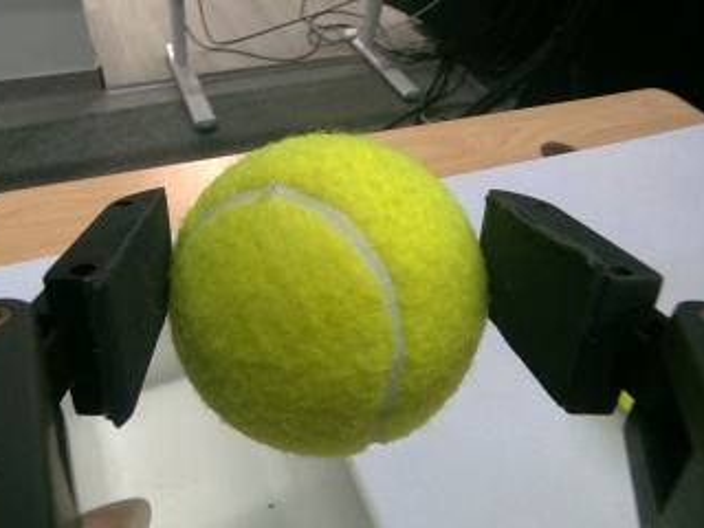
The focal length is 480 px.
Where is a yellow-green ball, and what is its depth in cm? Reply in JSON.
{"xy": [328, 291], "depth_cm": 8.3}
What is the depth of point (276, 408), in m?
0.09
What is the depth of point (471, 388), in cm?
28.8
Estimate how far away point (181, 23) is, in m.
1.61
